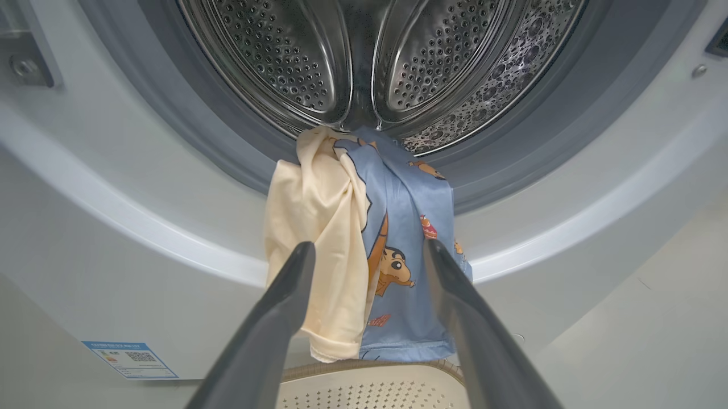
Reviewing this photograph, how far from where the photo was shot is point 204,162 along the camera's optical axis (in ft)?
0.55

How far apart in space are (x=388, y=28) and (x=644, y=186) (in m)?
0.33

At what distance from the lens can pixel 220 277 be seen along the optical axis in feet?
0.69

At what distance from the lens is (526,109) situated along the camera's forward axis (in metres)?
0.22

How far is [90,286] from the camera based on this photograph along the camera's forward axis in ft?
0.62

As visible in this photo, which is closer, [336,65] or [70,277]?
[70,277]

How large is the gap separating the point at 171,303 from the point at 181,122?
153 mm

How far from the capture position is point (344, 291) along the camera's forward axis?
17.4 centimetres

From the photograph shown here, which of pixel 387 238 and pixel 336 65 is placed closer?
pixel 387 238

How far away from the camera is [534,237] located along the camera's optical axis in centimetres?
23.4

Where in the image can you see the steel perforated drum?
[272,57]

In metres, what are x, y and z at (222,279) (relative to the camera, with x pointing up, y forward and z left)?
(-0.065, 0.213, 0.108)

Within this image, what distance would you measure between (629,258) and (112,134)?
39.4cm

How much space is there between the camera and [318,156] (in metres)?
0.18

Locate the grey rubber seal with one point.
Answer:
(170,84)

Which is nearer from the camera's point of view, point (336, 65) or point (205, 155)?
point (205, 155)

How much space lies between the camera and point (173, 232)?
197mm

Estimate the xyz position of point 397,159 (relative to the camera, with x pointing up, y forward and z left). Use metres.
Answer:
(0.027, 0.211, -0.025)

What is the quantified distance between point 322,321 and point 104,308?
0.18 meters

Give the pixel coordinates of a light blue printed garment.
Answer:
(398, 238)
